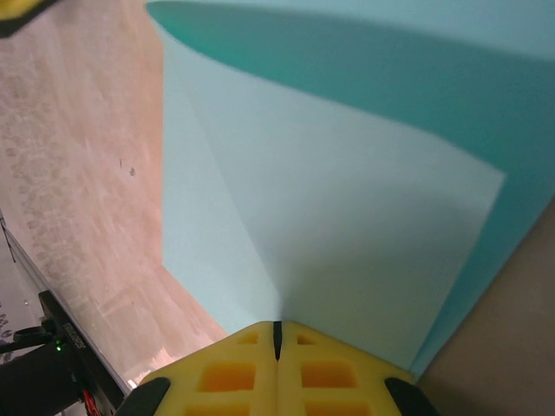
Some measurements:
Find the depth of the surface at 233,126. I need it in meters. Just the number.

0.085

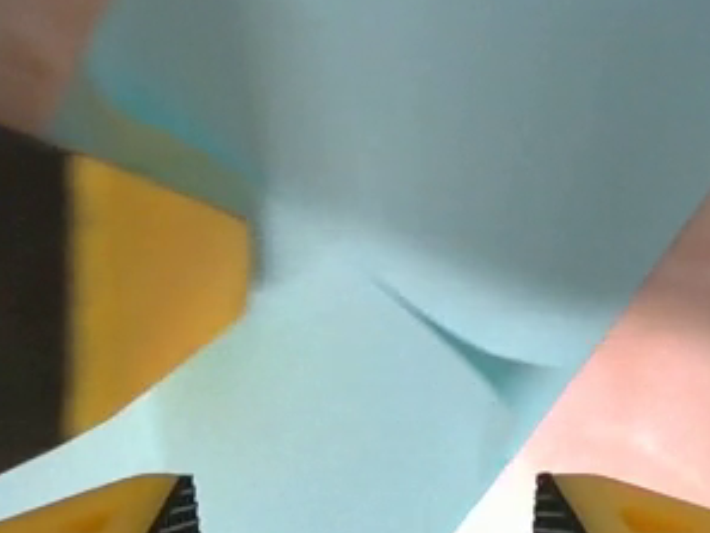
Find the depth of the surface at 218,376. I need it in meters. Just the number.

0.160

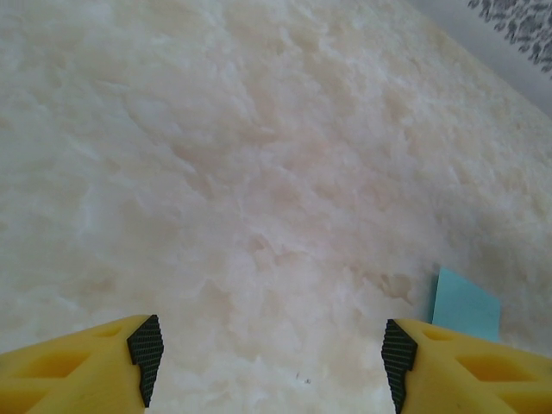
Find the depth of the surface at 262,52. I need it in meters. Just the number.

0.336

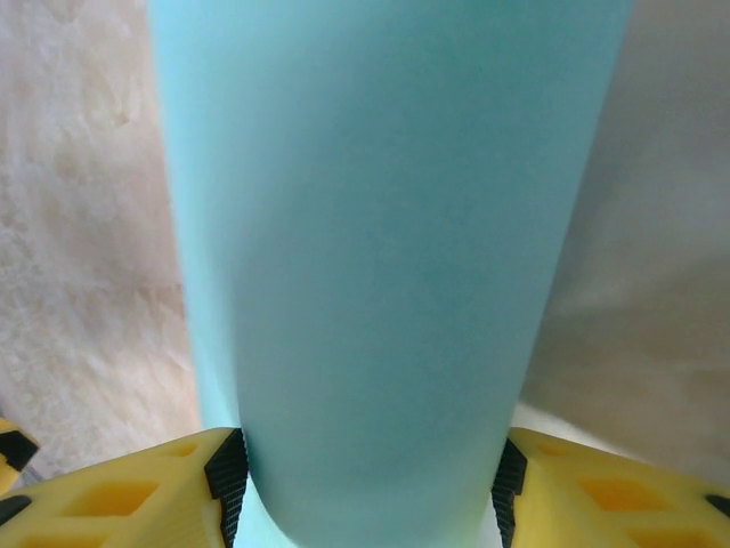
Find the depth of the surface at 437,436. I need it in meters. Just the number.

0.078

